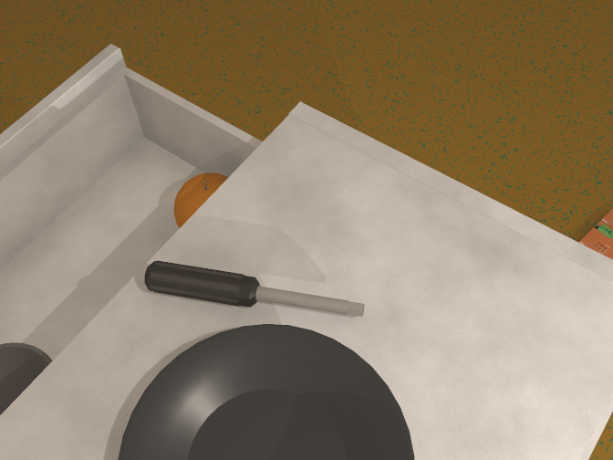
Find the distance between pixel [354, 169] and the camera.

approximately 19.7 in

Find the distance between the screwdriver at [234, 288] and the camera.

approximately 16.7 in

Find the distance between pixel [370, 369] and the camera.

approximately 15.6 in

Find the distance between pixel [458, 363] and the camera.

approximately 16.4 in

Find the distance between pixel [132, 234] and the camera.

approximately 24.4 in

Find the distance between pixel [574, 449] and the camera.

approximately 15.3 in

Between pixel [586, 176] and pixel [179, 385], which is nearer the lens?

pixel [179, 385]

